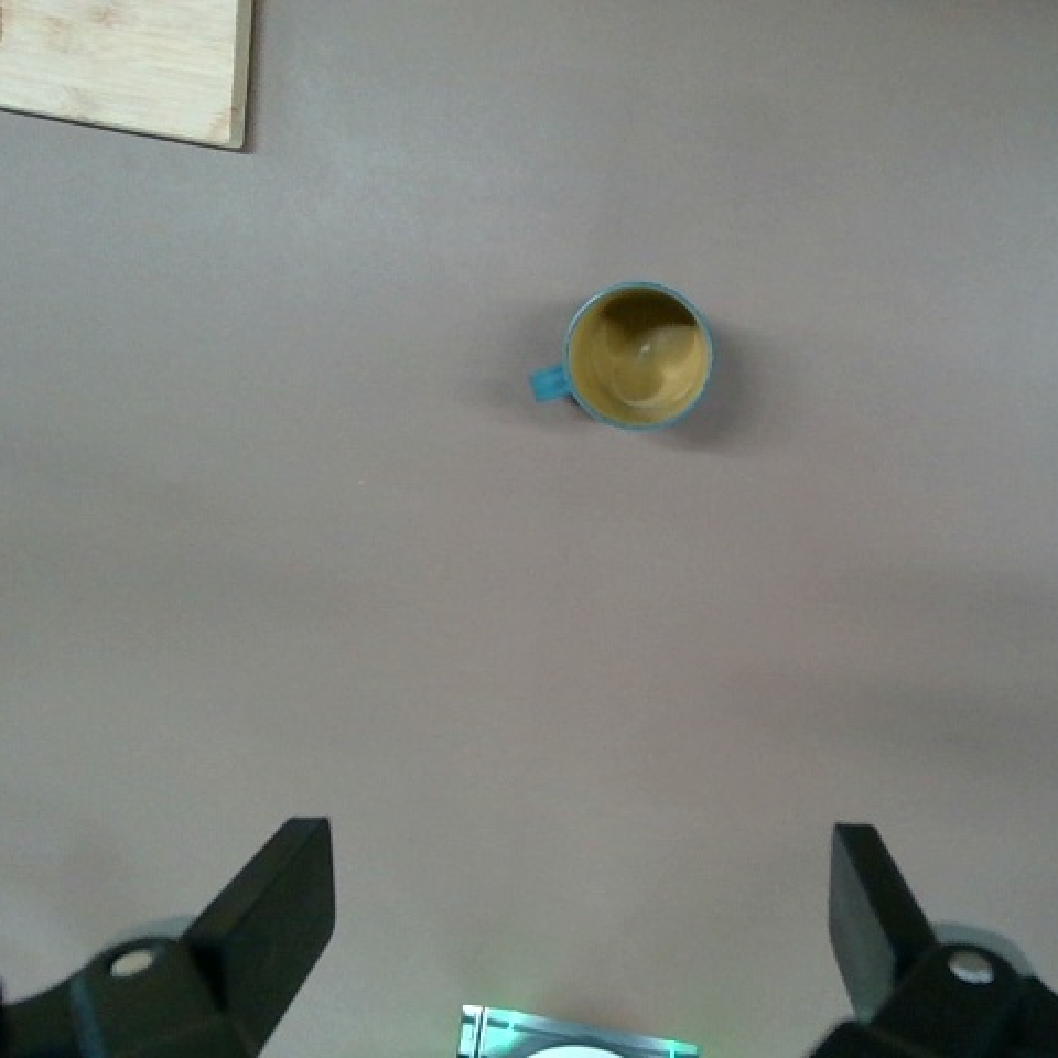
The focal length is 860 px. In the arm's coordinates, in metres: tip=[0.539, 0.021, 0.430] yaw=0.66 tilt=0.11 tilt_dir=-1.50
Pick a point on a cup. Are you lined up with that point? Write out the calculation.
Cup: at (638, 347)
Where the gripper would land: (662, 490)
Gap right in the picture: about -0.015 m
Gap up in the picture: about 0.096 m
Picture right, in the arm's axes = (cos(yaw), sin(yaw)) = (cos(0.66), sin(0.66)) = (0.790, 0.613)
Picture up, in the arm's axes = (-sin(yaw), cos(yaw)) = (-0.613, 0.790)
Move = gap right * picture right + gap up * picture up = -0.015 * (0.790, 0.613) + 0.096 * (-0.613, 0.790) = (-0.071, 0.067) m
Target = tip + move = (0.539, 0.021) + (-0.071, 0.067) = (0.468, 0.088) m
Length of the move = sqrt((-0.071)^2 + 0.067^2) = 0.098 m
Lined up (within 0.02 m)? 0.098 >= 0.02, so no
